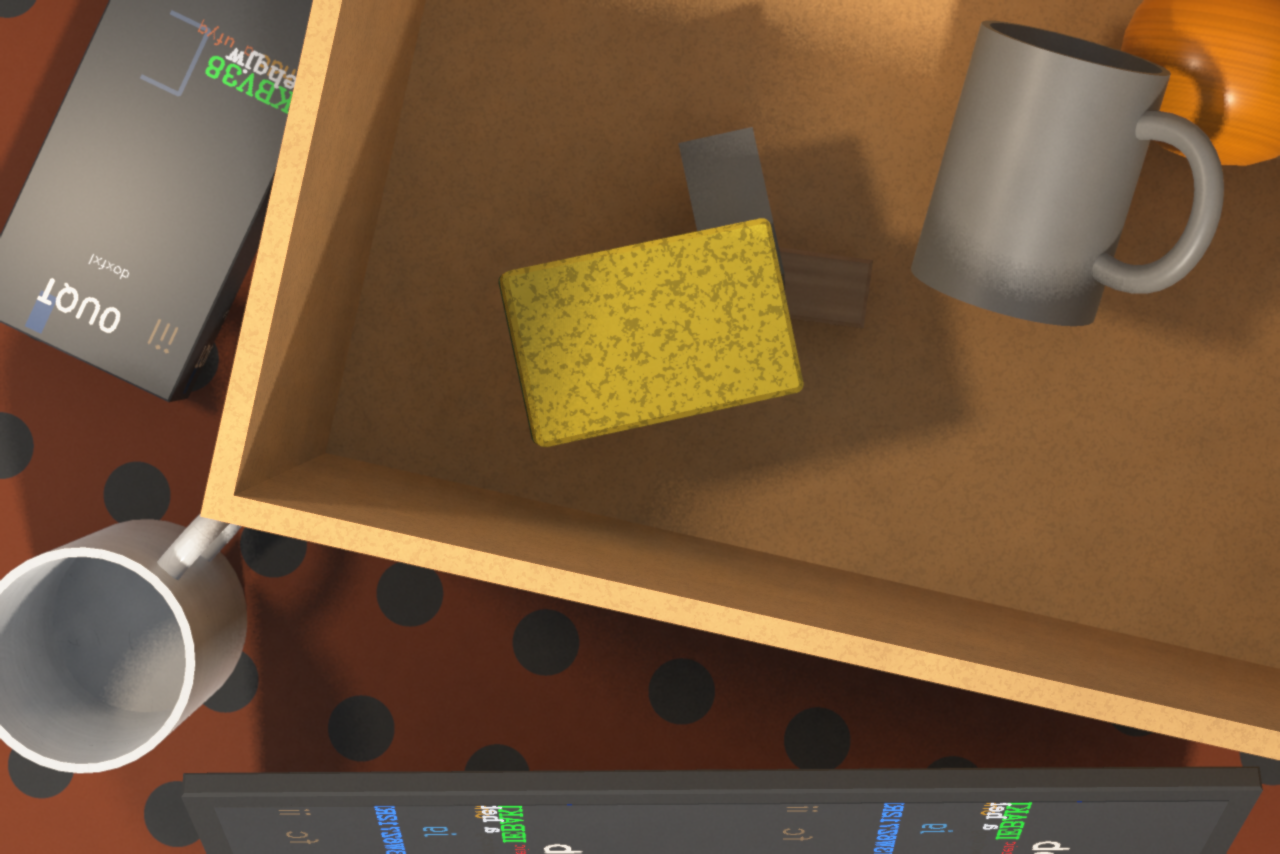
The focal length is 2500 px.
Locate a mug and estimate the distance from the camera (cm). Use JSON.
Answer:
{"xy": [116, 641], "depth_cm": 95.6}

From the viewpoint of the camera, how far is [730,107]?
3.108 feet

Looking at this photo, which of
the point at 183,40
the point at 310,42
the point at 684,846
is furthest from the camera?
the point at 183,40

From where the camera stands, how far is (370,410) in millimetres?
953

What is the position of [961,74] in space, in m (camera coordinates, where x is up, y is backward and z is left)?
(0.133, -0.947, -0.122)

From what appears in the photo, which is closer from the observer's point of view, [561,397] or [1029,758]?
[561,397]

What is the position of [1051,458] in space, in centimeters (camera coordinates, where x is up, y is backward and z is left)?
(-1.2, -95.4, -15.7)

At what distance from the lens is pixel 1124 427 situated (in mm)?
953

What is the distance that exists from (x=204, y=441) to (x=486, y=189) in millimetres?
145

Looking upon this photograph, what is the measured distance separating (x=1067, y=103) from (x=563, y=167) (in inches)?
7.99

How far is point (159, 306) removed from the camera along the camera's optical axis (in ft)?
2.998

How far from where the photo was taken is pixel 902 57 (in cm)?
94.6

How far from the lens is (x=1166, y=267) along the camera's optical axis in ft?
2.791

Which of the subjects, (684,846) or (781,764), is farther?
(781,764)

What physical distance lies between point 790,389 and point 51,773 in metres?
0.329

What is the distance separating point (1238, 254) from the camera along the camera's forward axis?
37.40 inches

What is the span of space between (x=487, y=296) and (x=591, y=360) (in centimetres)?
10.7

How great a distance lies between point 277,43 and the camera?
0.909 metres
